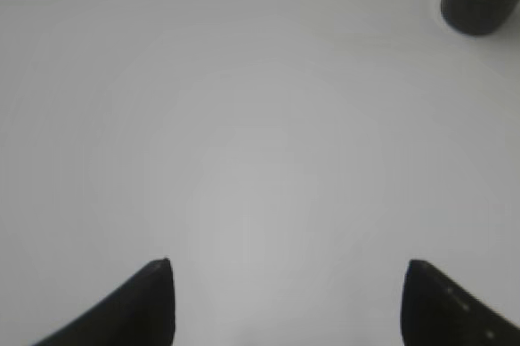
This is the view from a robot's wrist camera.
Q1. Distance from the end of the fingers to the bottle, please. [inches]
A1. approx. 14.0 in

